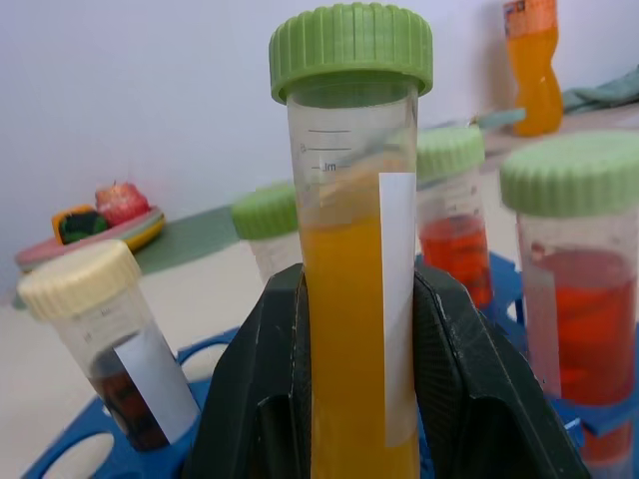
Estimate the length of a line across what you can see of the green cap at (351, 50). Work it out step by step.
Actual size ~ 3.1 cm
Endpoints: (270, 56), (431, 45)
Size in pixels = sqrt((431 - 270)**2 + (56 - 45)**2) = 161 px
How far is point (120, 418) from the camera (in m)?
0.140
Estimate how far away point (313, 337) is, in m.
0.084
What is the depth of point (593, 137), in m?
0.106
